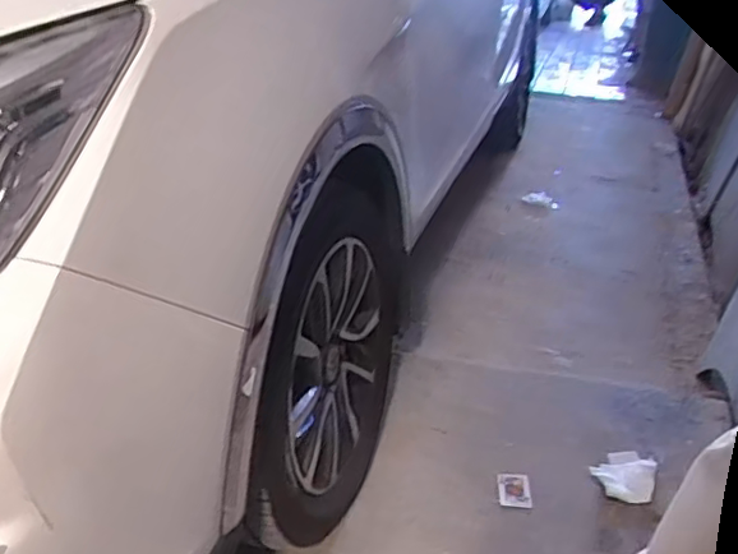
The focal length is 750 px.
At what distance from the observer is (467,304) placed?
1598 millimetres

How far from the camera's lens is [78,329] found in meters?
0.641

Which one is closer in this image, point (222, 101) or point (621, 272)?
point (222, 101)

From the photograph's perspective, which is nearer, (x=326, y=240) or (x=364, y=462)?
(x=364, y=462)

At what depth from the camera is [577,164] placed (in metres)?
1.673

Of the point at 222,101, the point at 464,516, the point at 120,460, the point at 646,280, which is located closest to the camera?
the point at 120,460

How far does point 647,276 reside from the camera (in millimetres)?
1495

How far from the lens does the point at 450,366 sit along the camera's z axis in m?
1.413

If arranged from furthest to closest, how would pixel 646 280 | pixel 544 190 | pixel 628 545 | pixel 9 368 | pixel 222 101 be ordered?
pixel 544 190
pixel 646 280
pixel 222 101
pixel 628 545
pixel 9 368

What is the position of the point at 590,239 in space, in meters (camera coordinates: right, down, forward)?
(0.475, -0.081, 1.599)

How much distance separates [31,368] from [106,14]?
311 mm

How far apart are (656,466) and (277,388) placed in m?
0.553

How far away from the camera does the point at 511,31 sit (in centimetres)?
169.8

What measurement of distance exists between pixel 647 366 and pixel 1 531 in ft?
3.641

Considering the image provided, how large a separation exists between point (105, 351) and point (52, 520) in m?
0.148

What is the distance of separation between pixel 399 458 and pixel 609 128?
2.809 ft

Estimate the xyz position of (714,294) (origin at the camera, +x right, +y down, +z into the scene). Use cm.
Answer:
(66.9, 3.3, 144.5)

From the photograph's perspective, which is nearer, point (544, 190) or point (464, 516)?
point (464, 516)

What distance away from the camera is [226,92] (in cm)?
129.3

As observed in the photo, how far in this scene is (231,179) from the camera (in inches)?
63.28

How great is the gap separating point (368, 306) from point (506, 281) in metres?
0.505

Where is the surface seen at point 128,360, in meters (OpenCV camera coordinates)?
(-0.224, 0.078, 0.695)

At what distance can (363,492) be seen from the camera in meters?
1.207
